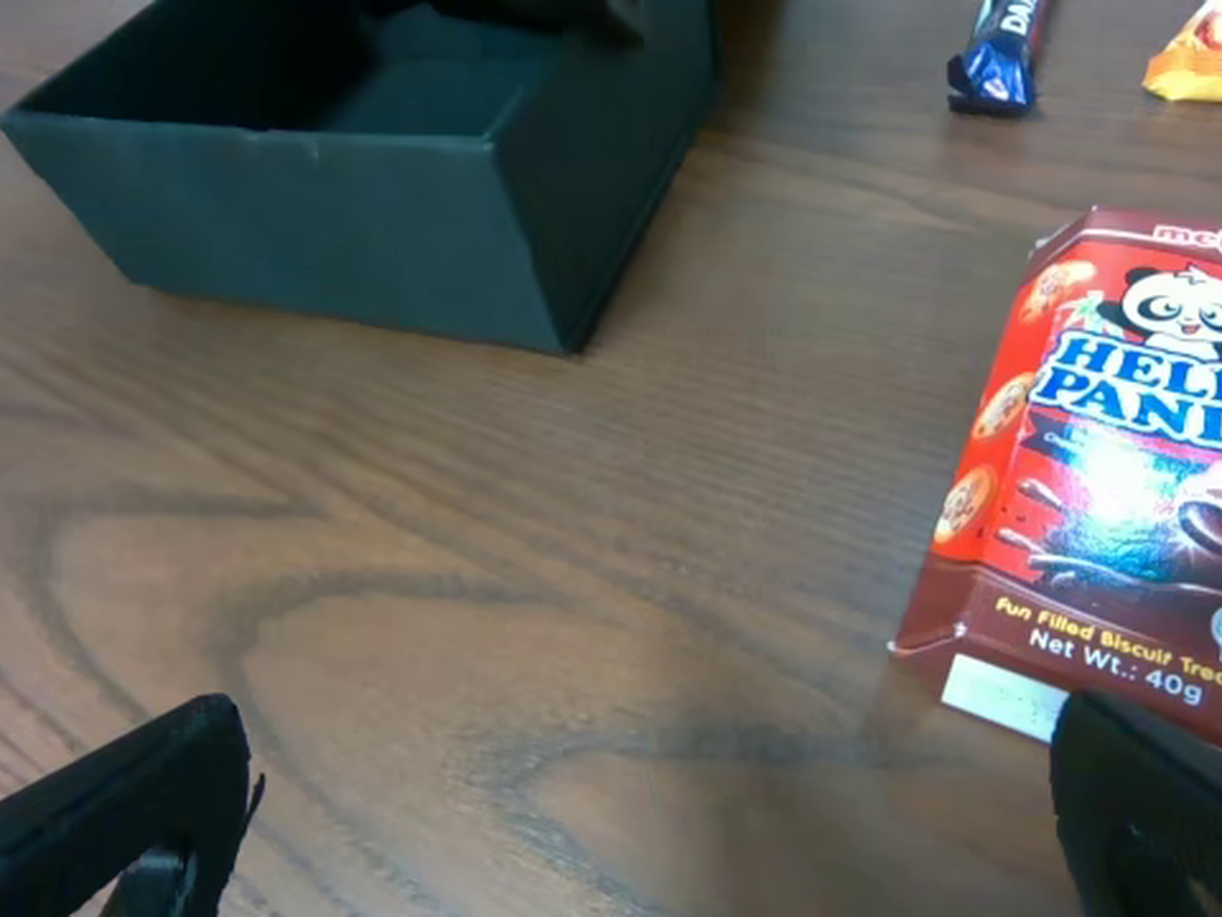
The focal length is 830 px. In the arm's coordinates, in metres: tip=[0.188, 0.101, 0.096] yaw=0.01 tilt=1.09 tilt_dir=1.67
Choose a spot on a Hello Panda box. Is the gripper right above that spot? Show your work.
Hello Panda box: at (1129, 551)
Spot straight below the gripper: (720, 910)
Offset right in the image ≈ 0.091 m
Offset up in the image ≈ 0.057 m
Image right, in the arm's axes = (cos(yaw), sin(yaw)) = (cos(0.01), sin(0.01)) = (1.000, 0.010)
Image up, in the arm's axes = (-sin(yaw), cos(yaw)) = (-0.010, 1.000)
Move = offset right * image right + offset up * image up = 0.091 * (1.000, 0.010) + 0.057 * (-0.010, 1.000) = (0.090, 0.058) m
Goal = tip + move = (0.188, 0.101) + (0.090, 0.058) = (0.278, 0.159) m
Length of the move = sqrt(0.090^2 + 0.058^2) = 0.107 m
Lined up (within 0.02 m)? 0.107 >= 0.02, so no
